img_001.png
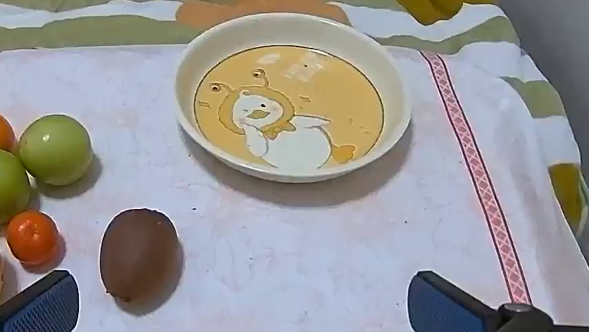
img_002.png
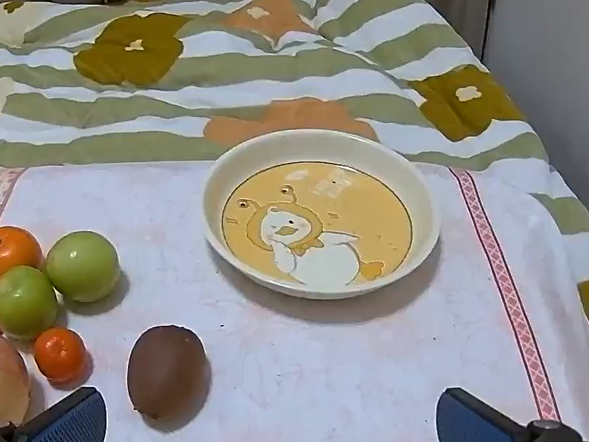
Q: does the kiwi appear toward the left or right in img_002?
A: left
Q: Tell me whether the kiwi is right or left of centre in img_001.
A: left
